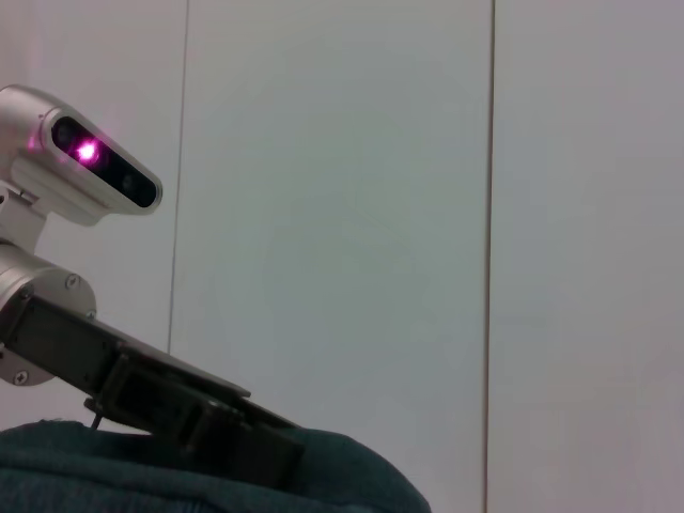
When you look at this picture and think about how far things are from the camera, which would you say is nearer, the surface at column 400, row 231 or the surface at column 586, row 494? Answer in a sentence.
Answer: Of the surface at column 400, row 231 and the surface at column 586, row 494, the camera is closer to the surface at column 586, row 494.
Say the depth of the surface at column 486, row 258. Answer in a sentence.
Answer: The surface at column 486, row 258 appears at a camera distance of 19.2 in.
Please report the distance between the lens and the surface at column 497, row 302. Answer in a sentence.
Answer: The surface at column 497, row 302 lies at roughly 19.0 in from the camera.
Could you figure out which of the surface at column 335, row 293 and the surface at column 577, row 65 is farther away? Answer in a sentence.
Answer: Looking at the surface at column 335, row 293 and the surface at column 577, row 65, the one further back is the surface at column 335, row 293.
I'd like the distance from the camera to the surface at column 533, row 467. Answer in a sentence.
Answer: The range from the camera to the surface at column 533, row 467 is 18.2 in.
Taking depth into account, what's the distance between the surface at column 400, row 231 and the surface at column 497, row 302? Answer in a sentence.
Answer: The surface at column 400, row 231 and the surface at column 497, row 302 sit about 4.0 in from each other.
